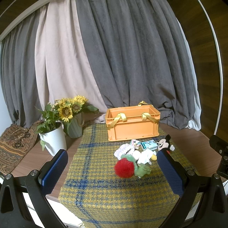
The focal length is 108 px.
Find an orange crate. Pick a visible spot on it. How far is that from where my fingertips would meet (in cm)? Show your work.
Where the fingertips would meet: pixel (112, 147), depth ≈ 13.1 cm
Orange crate: pixel (132, 125), depth ≈ 55.9 cm
Forward = object depth - fingertip depth = 55.9 - 13.1 = 42.8 cm
Right of the fingertips ≈ 10.4 cm
Down from the fingertips ≈ 0.0 cm
Distance = √(forward² + right² + down²) = √(42.8² + 10.4² + 0.0²) = 44.0 cm
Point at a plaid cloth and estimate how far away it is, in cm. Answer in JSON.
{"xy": [96, 184], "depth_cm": 33.4}
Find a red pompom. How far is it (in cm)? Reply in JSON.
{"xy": [124, 168], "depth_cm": 34.3}
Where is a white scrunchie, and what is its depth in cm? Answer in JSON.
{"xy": [124, 150], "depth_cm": 43.9}
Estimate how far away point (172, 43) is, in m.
0.44
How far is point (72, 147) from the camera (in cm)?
58.8
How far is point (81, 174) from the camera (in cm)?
38.1
